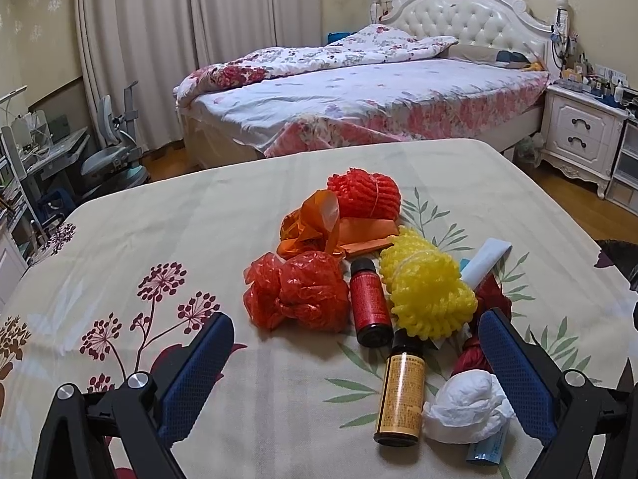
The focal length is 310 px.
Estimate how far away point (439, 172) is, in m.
0.378
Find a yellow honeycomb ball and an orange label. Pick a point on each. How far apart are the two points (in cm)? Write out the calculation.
Yellow honeycomb ball: at (432, 301), depth ≈ 16.9 cm
Orange label: at (404, 379), depth ≈ 15.1 cm
Offset across the image ≈ 4.4 cm
Depth offset = 16.9 - 15.1 = 1.8 cm
Total distance = √(offset across the image² + depth offset²) = √(4.4² + 1.8²) = 4.8 cm
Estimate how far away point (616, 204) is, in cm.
135.6
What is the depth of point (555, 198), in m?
1.437
